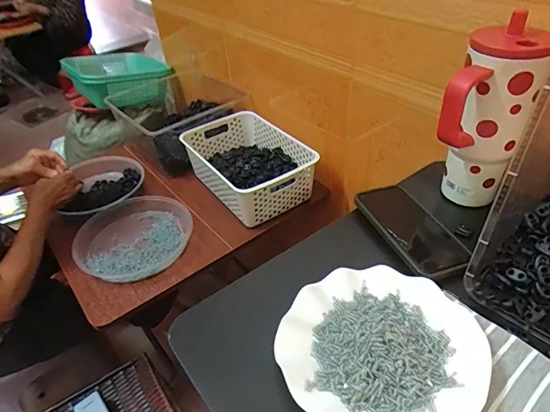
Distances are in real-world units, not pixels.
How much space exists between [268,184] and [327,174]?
19.2 centimetres

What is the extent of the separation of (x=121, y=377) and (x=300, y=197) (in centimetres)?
54.4

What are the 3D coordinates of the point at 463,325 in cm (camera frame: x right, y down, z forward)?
(18.4, 11.6, 39.0)

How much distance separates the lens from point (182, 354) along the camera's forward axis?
1.307 feet

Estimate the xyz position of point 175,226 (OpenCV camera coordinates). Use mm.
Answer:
(-221, 45, 889)

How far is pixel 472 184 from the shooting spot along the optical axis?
0.528 m

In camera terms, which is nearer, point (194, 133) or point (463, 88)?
point (463, 88)

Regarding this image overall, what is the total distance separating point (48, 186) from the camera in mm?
876

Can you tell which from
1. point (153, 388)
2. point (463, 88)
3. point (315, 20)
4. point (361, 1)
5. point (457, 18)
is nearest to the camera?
point (463, 88)

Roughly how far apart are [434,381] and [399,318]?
2.53 inches

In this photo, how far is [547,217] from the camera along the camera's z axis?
42.0cm

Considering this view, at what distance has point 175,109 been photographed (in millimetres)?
1591

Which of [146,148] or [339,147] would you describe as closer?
[339,147]

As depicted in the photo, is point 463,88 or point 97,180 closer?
point 463,88

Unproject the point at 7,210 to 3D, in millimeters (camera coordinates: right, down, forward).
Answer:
(-1052, 18, 1575)

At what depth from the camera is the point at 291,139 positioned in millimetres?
931

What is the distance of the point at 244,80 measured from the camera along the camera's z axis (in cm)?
118.0

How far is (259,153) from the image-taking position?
0.991 meters

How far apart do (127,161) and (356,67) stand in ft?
2.108

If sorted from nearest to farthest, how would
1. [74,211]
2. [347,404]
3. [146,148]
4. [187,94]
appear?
[347,404] → [74,211] → [146,148] → [187,94]

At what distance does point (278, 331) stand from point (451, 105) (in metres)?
0.308

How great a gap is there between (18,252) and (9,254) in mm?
15

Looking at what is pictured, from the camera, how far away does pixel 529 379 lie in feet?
1.186
